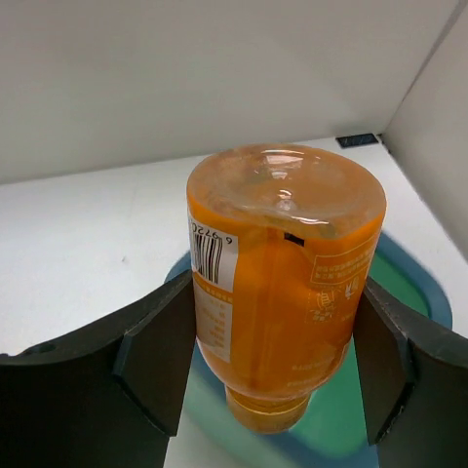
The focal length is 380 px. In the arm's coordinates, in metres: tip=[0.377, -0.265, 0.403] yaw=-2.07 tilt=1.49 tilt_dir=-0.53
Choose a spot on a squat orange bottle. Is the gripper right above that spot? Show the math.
Squat orange bottle: pixel (282, 264)
Spot straight below the gripper: (275, 280)
Error right in the picture ≈ -0.011 m
Error up in the picture ≈ -0.018 m (measured parallel to the ground, though from here the point appears above the landing spot)
Picture right, in the arm's axes = (cos(yaw), sin(yaw)) = (cos(-2.07), sin(-2.07)) = (-0.479, -0.878)
Picture up, in the arm's axes = (-sin(yaw), cos(yaw)) = (0.878, -0.479)
Move = error right * picture right + error up * picture up = -0.011 * (-0.479, -0.878) + (-0.018) * (0.878, -0.479) = (-0.011, 0.018) m
Goal = tip + move = (0.377, -0.265) + (-0.011, 0.018) = (0.366, -0.247) m
Distance to move = sqrt((-0.011)^2 + 0.018^2) = 0.021 m
Lined up (within 0.02 m)? 0.021 >= 0.02, so no
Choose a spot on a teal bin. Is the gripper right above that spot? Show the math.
Teal bin: pixel (428, 295)
Spot straight below the gripper: (275, 280)
Error right in the picture ≈ 0.193 m
Error up in the picture ≈ 0.089 m (measured parallel to the ground, though from here the point appears below the landing spot)
Picture right, in the arm's axes = (cos(yaw), sin(yaw)) = (cos(-2.07), sin(-2.07)) = (-0.479, -0.878)
Picture up, in the arm's axes = (-sin(yaw), cos(yaw)) = (0.878, -0.479)
Move = error right * picture right + error up * picture up = 0.193 * (-0.479, -0.878) + 0.089 * (0.878, -0.479) = (-0.014, -0.212) m
Goal = tip + move = (0.377, -0.265) + (-0.014, -0.212) = (0.363, -0.477) m
Distance to move = sqrt((-0.014)^2 + (-0.212)^2) = 0.212 m
Lined up (within 0.02 m)? 0.212 >= 0.02, so no
